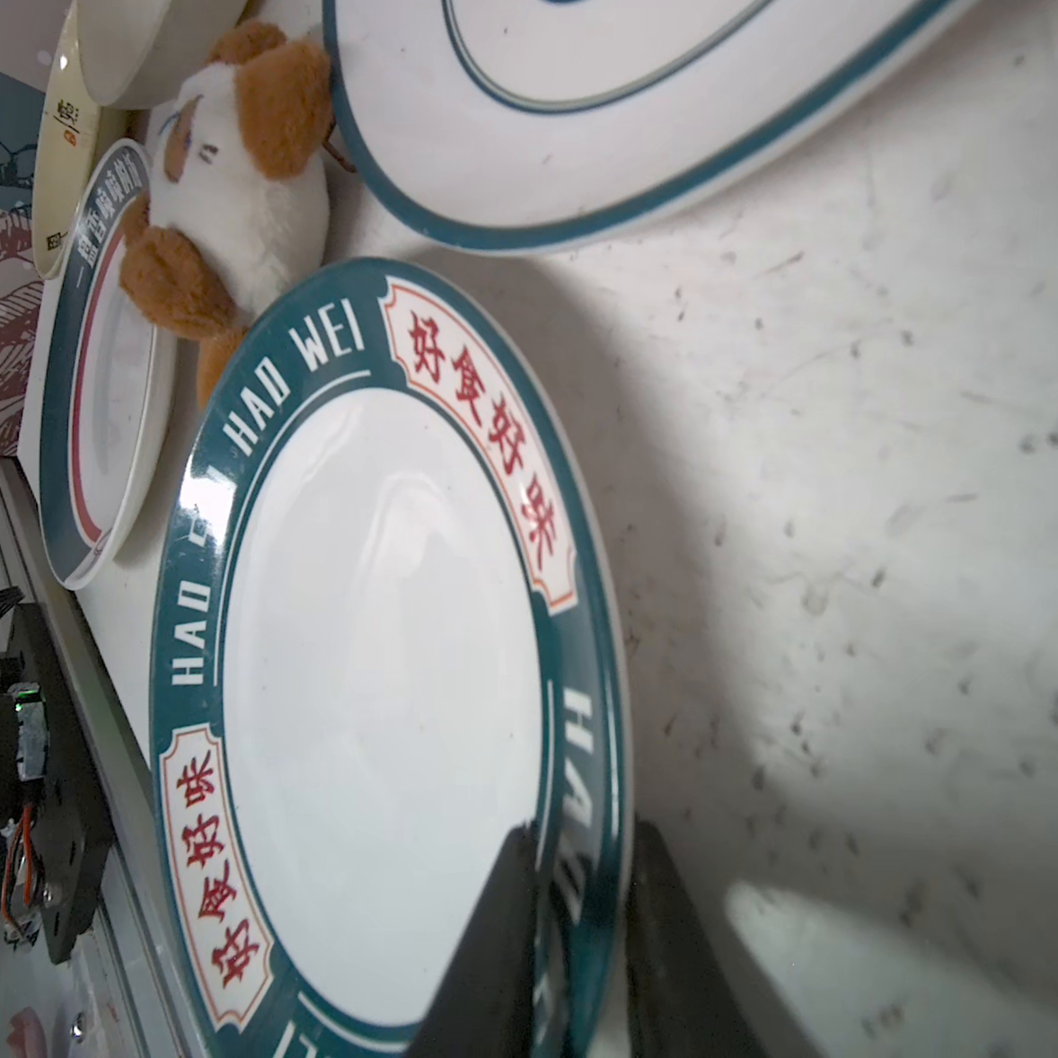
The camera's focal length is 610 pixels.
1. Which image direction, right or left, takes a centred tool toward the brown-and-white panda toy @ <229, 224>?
Left.
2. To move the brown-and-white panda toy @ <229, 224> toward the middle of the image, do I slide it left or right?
Right.
